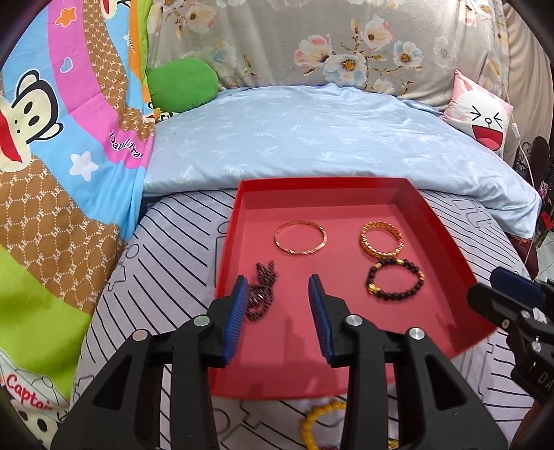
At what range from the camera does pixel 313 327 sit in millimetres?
174

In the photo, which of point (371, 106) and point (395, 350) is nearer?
point (395, 350)

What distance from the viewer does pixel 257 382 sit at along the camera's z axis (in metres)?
0.138

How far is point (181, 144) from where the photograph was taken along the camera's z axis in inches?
16.07

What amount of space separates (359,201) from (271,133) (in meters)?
0.252

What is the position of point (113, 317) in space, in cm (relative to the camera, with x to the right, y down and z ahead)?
(-18.6, 10.6, 17.2)

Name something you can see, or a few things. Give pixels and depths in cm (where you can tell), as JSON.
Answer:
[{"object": "red tray", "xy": [447, 242], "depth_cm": 18.2}, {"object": "dark chain", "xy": [261, 293]}]

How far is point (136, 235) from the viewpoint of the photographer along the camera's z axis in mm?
269

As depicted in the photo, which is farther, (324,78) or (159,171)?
(324,78)

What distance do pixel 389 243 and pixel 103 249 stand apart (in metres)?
0.390

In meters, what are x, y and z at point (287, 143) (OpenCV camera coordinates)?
(0.019, -0.157, 0.387)

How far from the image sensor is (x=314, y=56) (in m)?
0.739

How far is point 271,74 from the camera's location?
2.698ft

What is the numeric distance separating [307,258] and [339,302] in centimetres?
14.1

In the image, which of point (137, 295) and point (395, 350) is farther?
point (137, 295)

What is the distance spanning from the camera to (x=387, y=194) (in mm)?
281

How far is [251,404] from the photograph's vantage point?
12.5 cm

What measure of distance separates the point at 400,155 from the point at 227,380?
0.444 meters
